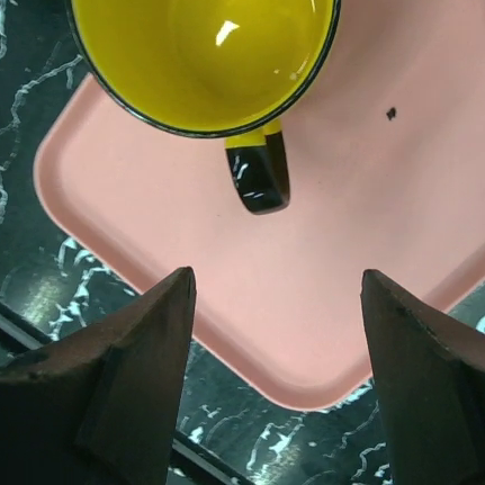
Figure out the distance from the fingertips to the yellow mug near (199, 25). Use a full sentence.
Measured at the fingertips, my distance to the yellow mug near (199, 25) is 13.3 centimetres.
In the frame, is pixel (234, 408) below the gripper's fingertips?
Yes.
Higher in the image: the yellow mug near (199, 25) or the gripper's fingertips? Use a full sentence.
The yellow mug near (199, 25) is higher in the image.
